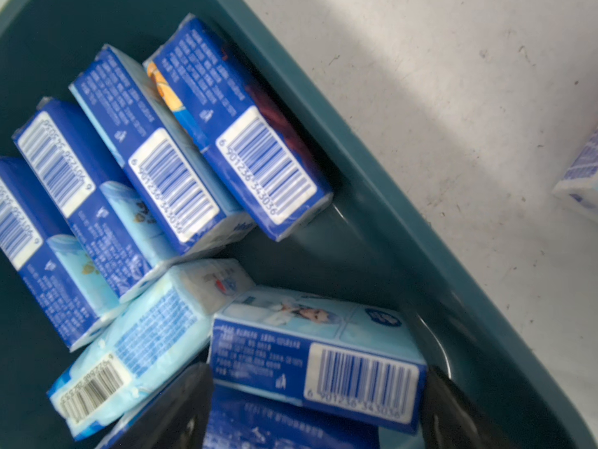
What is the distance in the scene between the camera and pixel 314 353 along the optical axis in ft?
0.302

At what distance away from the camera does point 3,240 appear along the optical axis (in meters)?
0.116

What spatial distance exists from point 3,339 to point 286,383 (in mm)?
121

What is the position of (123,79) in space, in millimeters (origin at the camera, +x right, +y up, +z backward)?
(-62, 48, -102)

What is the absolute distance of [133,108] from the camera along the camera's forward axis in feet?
0.335

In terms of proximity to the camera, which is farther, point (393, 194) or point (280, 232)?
point (280, 232)

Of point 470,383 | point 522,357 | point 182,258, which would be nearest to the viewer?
point 522,357

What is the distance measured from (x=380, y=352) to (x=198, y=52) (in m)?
0.112

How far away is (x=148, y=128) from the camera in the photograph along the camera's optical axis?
0.101 m

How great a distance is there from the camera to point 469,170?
4.98 inches

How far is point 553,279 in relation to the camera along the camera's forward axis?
12.1 cm

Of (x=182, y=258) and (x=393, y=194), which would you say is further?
(x=182, y=258)

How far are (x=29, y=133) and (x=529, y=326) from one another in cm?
22.6

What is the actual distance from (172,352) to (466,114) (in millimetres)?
156

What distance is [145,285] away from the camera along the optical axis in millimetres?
107

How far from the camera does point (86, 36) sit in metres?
0.112

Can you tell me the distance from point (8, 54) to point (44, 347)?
0.361 ft

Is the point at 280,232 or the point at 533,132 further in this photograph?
the point at 533,132

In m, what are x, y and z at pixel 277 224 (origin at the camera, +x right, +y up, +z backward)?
(-0.007, 0.000, -0.094)

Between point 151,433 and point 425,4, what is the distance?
0.181m

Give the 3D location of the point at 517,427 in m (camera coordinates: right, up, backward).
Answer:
(0.080, -0.069, -0.097)

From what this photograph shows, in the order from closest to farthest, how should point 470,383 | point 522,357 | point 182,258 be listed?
point 522,357 < point 182,258 < point 470,383

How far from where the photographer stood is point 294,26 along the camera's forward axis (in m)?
0.140
